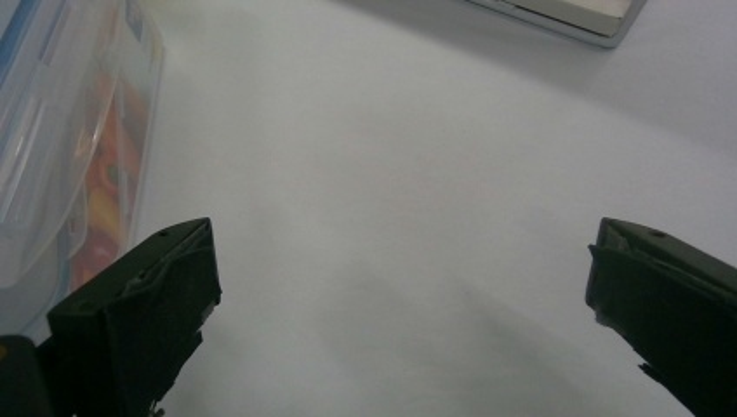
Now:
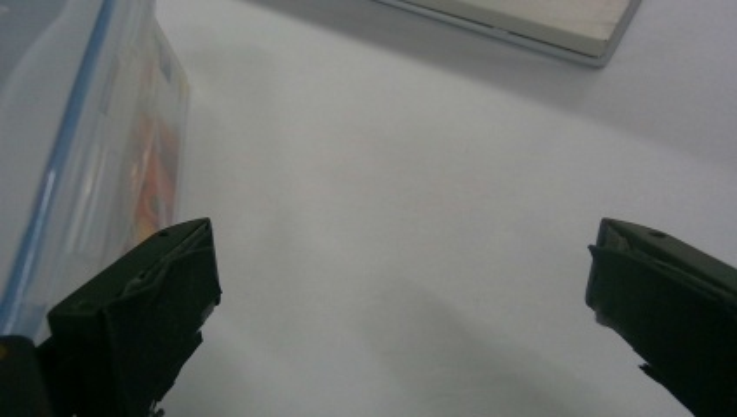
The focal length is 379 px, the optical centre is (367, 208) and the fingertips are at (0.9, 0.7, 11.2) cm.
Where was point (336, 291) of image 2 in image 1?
[317, 281]
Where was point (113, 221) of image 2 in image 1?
[54, 188]
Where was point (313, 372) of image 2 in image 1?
[289, 369]
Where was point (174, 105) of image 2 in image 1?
[145, 66]
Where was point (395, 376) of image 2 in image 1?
[377, 374]
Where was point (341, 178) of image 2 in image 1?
[327, 155]
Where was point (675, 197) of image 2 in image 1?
[682, 189]
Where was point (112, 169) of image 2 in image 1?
[52, 128]
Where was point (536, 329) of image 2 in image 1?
[530, 326]
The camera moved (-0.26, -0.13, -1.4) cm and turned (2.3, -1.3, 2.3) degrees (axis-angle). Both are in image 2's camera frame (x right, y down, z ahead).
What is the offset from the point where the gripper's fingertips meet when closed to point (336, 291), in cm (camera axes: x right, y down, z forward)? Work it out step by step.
Same point in image 1: (317, 281)
Lens distortion: small
Corrected for the turn = (317, 281) rotated by (-2.3, 1.3, -2.3) degrees = (329, 298)
Shift in x = 329 - 336 = -7 px, too small to triangulate
Depth by eye ≈ 14.9 cm
Right of the camera = (x - centre x) × depth / focal length = (336 - 367) × 14.9 / 379 = -1.2 cm
Down from the camera = (y - centre y) × depth / focal length = (291 - 208) × 14.9 / 379 = 3.3 cm
From the fingertips = (right, down, depth) - fingertips = (-1.2, 3.3, 14.9) - (0.9, 0.7, 11.2) = (-2.1, 2.6, 3.7) cm
Is that point where the fingertips would close? no
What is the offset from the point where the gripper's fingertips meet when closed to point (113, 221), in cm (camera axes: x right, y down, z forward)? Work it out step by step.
Same point in image 1: (54, 188)
Lens distortion: small
Corrected for the turn = (54, 188) rotated by (-2.3, 1.3, -2.3) degrees = (68, 216)
Shift in x = 68 - 113 = -45 px
Pixels from centre = 68 - 367 = -299 px
Depth = (focal length × move right - pixels from centre × move ahead) / shift = (379 × (-0.26) - (-299) × (-1.4)) / (-45) = (-98.54 - 418.6) / (-45) = -517.14 / (-45) = 11.5 cm
Right of the camera = (x - centre x) × depth / focal length = (113 - 367) × 11.5 / 379 = -7.7 cm
Down from the camera = (y - centre y) × depth / focal length = (221 - 208) × 11.5 / 379 = 0.4 cm
From the fingertips = (right, down, depth) - fingertips = (-7.7, 0.4, 11.5) - (0.9, 0.7, 11.2) = (-8.6, -0.3, 0.3) cm
Is that point where the fingertips would close? no
